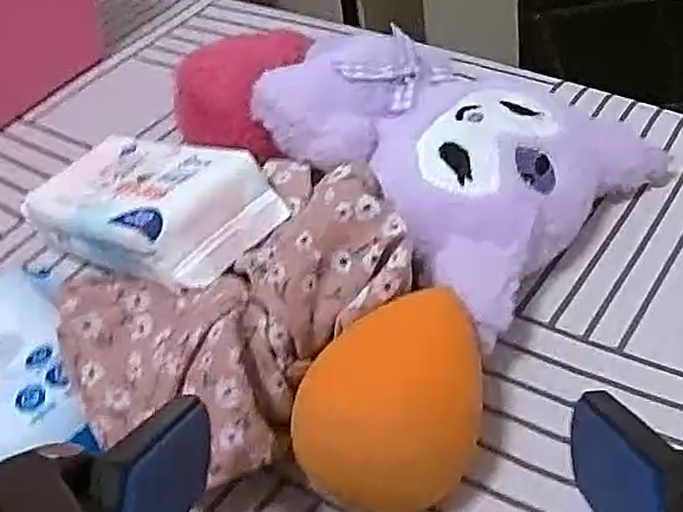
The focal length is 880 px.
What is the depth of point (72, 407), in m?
0.196
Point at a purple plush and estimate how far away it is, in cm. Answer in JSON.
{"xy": [485, 153], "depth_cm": 23.3}
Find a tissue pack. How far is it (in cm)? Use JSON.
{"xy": [154, 212], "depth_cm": 22.4}
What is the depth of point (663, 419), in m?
0.203
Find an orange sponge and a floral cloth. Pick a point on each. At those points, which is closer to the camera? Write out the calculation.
Orange sponge: at (390, 401), depth ~ 17.6 cm
Floral cloth: at (260, 306), depth ~ 19.9 cm
Depths: 17.6 < 19.9
Answer: orange sponge
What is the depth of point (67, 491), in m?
0.083
